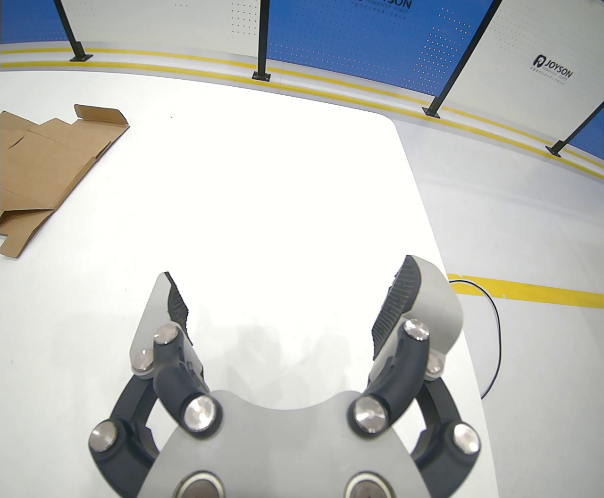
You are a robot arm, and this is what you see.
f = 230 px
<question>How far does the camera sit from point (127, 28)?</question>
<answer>Point (127, 28) sits about 1271 millimetres away.</answer>
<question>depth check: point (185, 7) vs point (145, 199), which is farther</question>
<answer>I think point (185, 7).</answer>
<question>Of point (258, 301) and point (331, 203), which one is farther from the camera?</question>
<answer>I think point (331, 203).</answer>
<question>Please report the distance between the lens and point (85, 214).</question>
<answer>235 millimetres or so.</answer>
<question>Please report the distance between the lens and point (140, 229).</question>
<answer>Around 236 millimetres.</answer>
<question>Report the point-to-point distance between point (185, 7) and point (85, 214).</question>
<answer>1756 millimetres</answer>
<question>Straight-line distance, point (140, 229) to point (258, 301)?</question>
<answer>146 millimetres or so.</answer>
